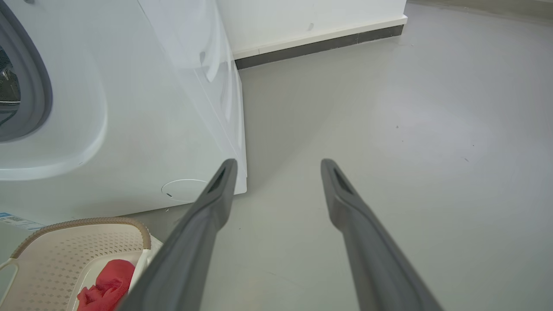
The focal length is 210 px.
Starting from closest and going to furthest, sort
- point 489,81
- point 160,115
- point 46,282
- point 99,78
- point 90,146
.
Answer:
point 99,78 < point 160,115 < point 90,146 < point 46,282 < point 489,81

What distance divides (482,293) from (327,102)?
57.8 centimetres

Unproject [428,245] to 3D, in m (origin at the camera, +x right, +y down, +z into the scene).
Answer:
(0.308, 0.186, 0.414)

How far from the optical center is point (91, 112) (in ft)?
0.960

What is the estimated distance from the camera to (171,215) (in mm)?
531

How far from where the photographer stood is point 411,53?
2.538 ft

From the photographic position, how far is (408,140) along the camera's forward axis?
56.1 cm

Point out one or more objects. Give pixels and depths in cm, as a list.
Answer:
- dark skirting strip (320, 46): 85.3 cm

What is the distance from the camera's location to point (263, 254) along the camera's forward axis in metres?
0.453

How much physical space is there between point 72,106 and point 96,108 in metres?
0.031

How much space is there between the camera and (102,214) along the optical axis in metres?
0.502

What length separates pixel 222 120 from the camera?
40.5 centimetres

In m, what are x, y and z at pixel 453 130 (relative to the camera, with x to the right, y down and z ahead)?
(0.482, -0.060, 0.557)

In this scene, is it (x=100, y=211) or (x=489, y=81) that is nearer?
(x=100, y=211)

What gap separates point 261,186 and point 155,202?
25.0 centimetres

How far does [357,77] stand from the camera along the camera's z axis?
0.741 m

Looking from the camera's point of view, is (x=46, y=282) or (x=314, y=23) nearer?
(x=46, y=282)

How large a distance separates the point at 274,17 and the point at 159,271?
86.9 cm
